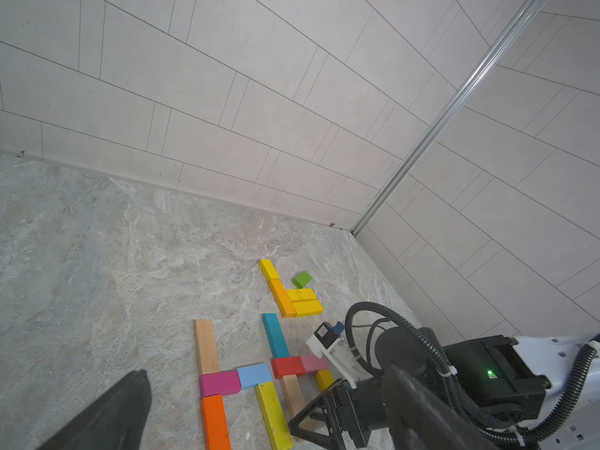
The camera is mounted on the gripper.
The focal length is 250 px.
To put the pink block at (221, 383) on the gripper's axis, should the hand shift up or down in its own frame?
The gripper should go down.
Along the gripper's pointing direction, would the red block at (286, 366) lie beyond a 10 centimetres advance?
yes
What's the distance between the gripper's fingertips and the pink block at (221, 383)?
32.5 centimetres away.
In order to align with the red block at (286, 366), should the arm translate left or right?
For the red block at (286, 366), it's right.
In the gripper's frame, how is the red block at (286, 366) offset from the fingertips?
It's 3.4 centimetres right, 31.0 centimetres down and 24.1 centimetres forward in the gripper's frame.
